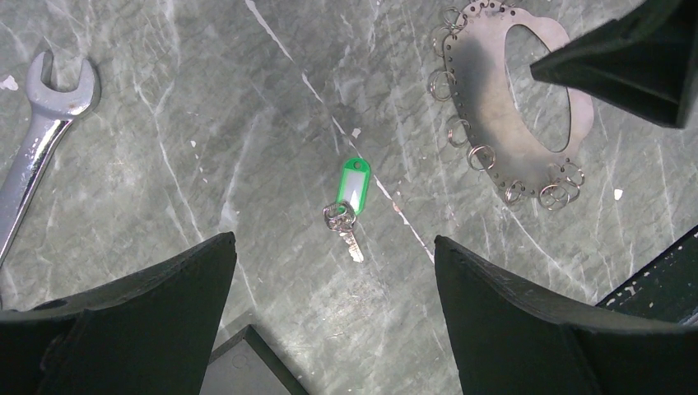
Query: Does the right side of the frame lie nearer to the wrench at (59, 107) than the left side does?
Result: No
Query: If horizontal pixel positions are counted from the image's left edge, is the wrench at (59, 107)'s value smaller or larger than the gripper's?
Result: Smaller
